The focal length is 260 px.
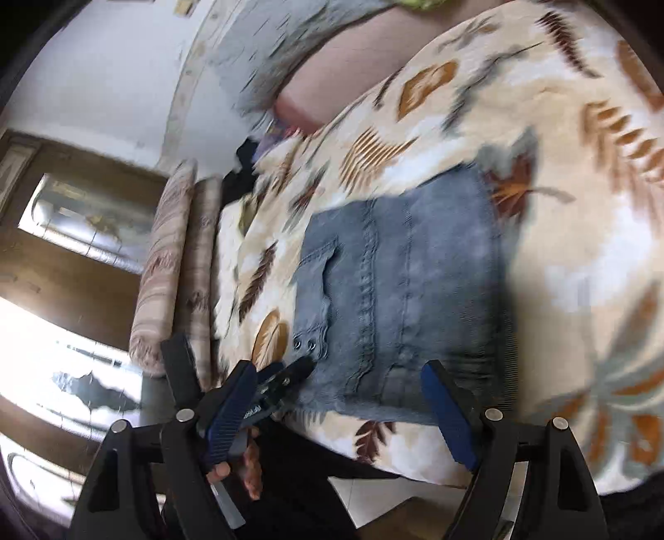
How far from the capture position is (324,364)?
22.2cm

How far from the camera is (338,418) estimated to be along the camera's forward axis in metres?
0.254

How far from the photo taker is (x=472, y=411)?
0.230ft

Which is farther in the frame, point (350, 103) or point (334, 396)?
point (350, 103)

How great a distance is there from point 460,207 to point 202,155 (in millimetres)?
1423

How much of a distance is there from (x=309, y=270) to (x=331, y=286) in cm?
5.2

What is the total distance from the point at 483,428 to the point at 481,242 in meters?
0.133

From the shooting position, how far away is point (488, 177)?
18.6 cm

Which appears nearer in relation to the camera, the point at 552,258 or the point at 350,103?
the point at 552,258

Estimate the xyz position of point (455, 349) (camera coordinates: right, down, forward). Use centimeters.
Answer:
(7.9, 3.8, 15.3)

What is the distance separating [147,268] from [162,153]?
3.164 ft

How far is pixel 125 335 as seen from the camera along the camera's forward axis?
3.081ft

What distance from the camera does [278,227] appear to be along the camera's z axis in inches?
22.03

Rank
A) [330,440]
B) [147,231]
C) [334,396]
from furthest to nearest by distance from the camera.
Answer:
[147,231] > [330,440] > [334,396]

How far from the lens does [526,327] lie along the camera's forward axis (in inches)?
5.34

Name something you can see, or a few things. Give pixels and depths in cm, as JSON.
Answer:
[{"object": "pants", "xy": [398, 300], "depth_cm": 18.9}]

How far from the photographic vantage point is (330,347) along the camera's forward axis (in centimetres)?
22.2

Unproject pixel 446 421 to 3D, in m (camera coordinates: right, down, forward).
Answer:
(0.040, 0.047, 0.078)
